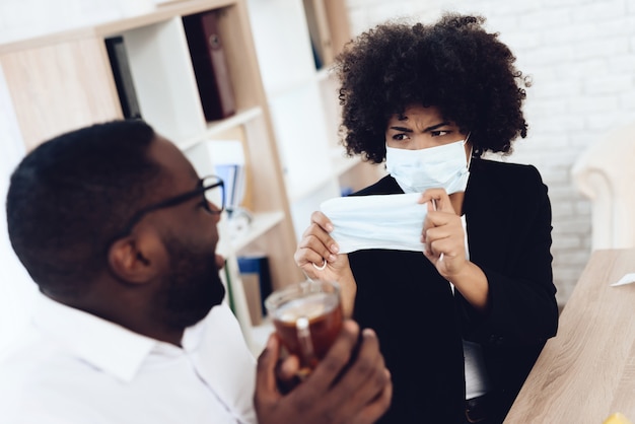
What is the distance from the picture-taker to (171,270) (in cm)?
101

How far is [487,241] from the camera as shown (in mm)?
1702

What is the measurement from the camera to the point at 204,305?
1.05 meters

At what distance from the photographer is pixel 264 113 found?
271cm

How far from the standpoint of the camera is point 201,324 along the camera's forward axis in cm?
116

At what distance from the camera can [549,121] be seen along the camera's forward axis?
3305 millimetres

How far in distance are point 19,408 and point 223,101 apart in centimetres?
177

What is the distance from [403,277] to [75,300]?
887mm

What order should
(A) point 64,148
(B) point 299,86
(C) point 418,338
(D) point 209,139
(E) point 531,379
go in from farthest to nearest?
(B) point 299,86 → (D) point 209,139 → (C) point 418,338 → (E) point 531,379 → (A) point 64,148

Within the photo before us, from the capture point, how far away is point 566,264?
346 centimetres

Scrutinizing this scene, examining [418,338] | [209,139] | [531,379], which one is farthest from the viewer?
[209,139]

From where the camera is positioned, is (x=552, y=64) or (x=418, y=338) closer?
(x=418, y=338)

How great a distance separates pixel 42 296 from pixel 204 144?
1.42 metres

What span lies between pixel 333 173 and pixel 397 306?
1.57m

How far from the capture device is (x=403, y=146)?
1.72m

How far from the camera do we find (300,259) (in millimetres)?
1521

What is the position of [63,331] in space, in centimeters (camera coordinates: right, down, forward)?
(-34, 16, 100)

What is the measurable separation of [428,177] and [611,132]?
1.31m

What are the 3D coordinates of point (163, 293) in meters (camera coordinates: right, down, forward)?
(-0.21, 0.11, 1.01)

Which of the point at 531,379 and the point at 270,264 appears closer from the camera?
the point at 531,379

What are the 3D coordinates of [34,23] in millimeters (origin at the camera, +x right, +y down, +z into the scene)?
(-929, -619, 2426)

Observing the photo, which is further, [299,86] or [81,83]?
[299,86]

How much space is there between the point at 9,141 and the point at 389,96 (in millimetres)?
1102
